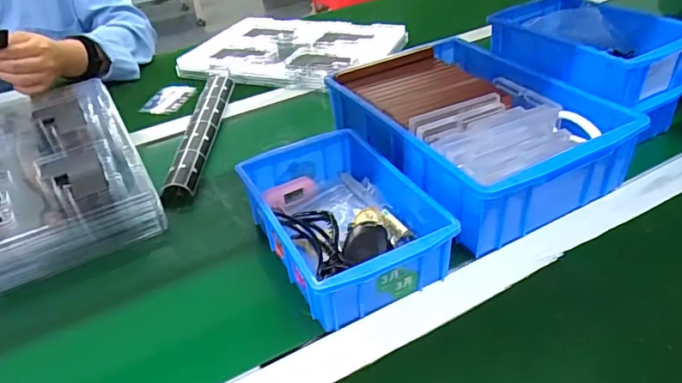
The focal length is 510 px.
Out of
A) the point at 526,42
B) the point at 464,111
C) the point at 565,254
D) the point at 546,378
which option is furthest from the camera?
the point at 526,42

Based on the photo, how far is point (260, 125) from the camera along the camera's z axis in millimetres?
724

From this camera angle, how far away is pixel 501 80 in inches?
24.33

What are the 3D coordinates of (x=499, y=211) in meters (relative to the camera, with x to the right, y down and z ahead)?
(0.137, 0.017, 0.444)

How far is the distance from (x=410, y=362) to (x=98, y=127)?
1.581ft

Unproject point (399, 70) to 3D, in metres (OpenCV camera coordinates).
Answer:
(0.075, -0.154, 0.654)

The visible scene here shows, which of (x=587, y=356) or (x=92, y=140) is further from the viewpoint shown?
(x=92, y=140)

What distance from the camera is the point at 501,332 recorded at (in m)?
0.395

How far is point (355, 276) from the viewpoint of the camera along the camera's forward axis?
38.7 cm

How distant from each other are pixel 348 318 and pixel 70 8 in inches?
32.82

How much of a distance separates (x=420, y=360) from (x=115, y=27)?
81.3 cm

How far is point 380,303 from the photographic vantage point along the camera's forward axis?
16.72 inches

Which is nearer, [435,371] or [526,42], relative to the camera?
[435,371]

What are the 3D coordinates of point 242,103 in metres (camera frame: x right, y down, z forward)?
(-0.146, -0.131, 0.764)

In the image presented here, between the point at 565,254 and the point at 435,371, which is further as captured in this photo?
the point at 565,254

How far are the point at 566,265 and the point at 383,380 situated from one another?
7.74 inches

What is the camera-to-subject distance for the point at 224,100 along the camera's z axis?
75.5 cm

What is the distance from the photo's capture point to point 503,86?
61.1 cm

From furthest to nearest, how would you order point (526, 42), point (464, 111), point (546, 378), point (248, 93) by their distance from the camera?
point (248, 93)
point (526, 42)
point (464, 111)
point (546, 378)

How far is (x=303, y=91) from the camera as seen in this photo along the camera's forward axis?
0.774 metres

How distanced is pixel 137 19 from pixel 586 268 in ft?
2.830

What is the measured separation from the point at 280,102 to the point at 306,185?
259mm

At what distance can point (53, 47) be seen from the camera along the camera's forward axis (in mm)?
746
